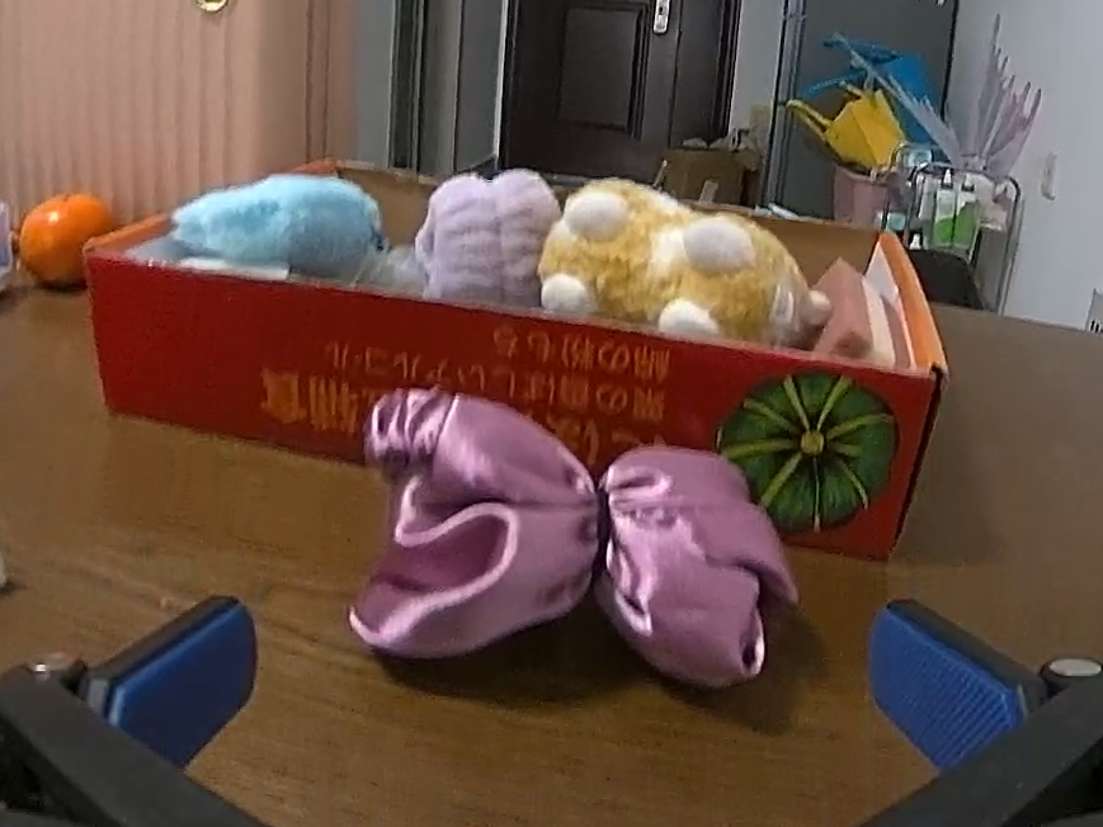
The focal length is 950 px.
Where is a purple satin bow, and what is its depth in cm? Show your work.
Pixel: (503, 530)
Endpoints: (393, 521), (784, 559)
Size in the image = √((784 − 393)² + (559 − 521)²) = 393 px
Actual size ≈ 10.4 cm
Distance from the camera = focal length × actual size / size in the image = 950 × 10.4 / 393 = 25.1 cm
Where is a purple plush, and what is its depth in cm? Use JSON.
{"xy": [482, 239], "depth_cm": 37.7}
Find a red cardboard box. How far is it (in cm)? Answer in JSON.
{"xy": [292, 364], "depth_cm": 33.8}
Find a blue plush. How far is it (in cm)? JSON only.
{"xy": [292, 221], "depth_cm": 36.5}
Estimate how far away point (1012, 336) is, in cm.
56.3
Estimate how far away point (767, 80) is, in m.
4.554
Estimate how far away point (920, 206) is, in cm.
193.0
